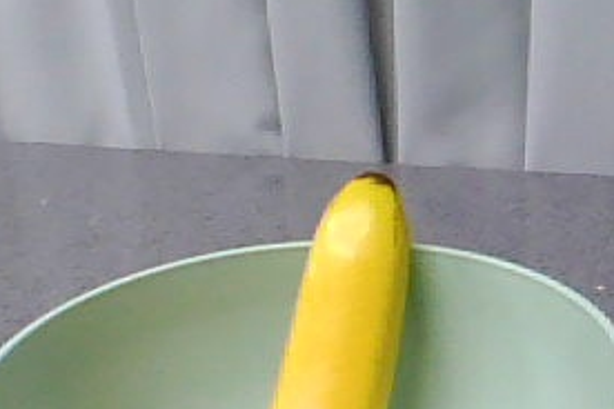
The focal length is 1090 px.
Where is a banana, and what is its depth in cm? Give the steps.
Position in the image: (345, 334)
Edge pixels: (286, 356), (392, 383)
Size in the image = sqrt((392 - 286)**2 + (383 - 356)**2) = 109 px
True size ~ 3.8 cm
Depth = focal length * true size / size in the image = 1090 * 3.8 / 109 = 38.0 cm
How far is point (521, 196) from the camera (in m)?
0.754
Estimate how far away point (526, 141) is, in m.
0.803
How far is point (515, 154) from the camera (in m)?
0.816
